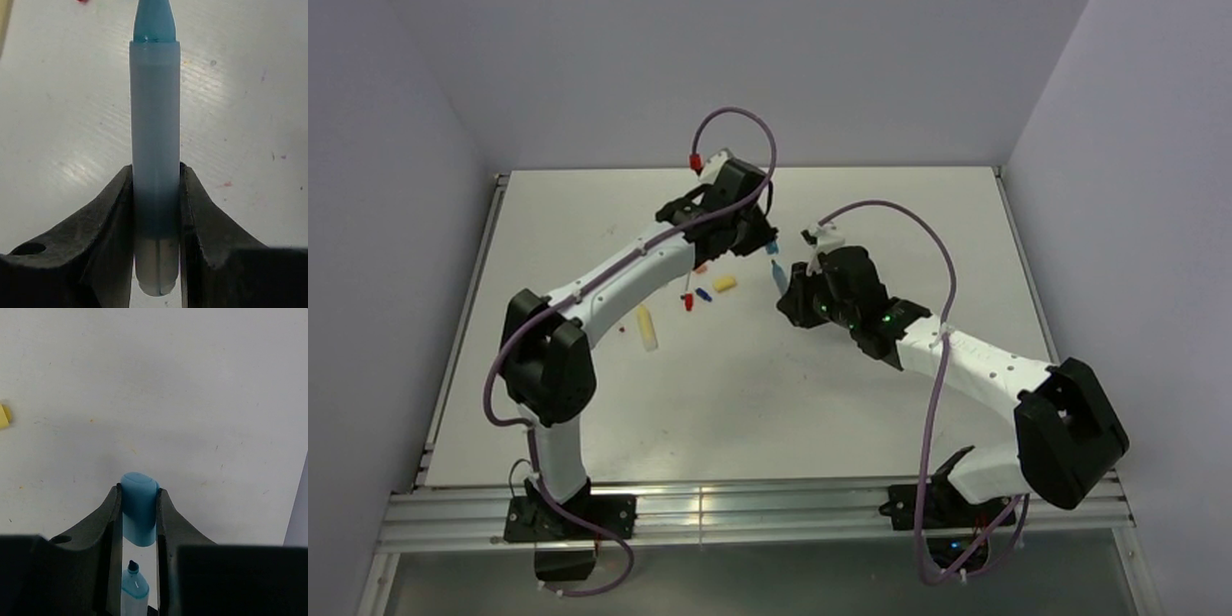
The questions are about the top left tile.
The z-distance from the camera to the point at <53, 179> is 326 millimetres.
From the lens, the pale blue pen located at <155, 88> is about 107 millimetres away.
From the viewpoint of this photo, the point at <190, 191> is 114 millimetres away.
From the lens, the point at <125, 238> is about 88 millimetres away.
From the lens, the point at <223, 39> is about 278 millimetres away.
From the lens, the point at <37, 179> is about 332 millimetres away.
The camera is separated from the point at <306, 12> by 256 millimetres.
